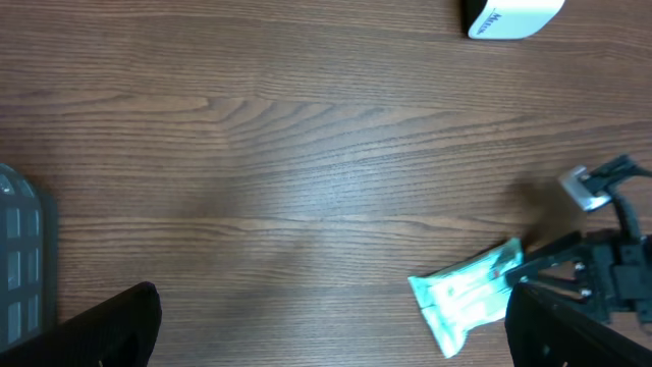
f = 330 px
Between the point at x=559, y=316 and the point at x=481, y=18, the object deeper in the scene is the point at x=481, y=18.
In camera coordinates, the point at x=224, y=16 has a depth of 13.6 inches.
Measured from the camera, the point at x=274, y=297 is 13.0 inches away.
The z-distance from the camera to the point at x=618, y=169 is 11.1 inches.
Straight-line distance, the point at x=618, y=169 to the point at x=559, y=316: 11.4 inches.
In camera coordinates, the point at x=469, y=331 has a depth of 14.0 inches.
Seen from the camera, the point at x=327, y=344 lies at a depth of 13.1 inches.
The direct distance between the point at x=274, y=297 and the point at x=327, y=344 works out to 2.8 inches.
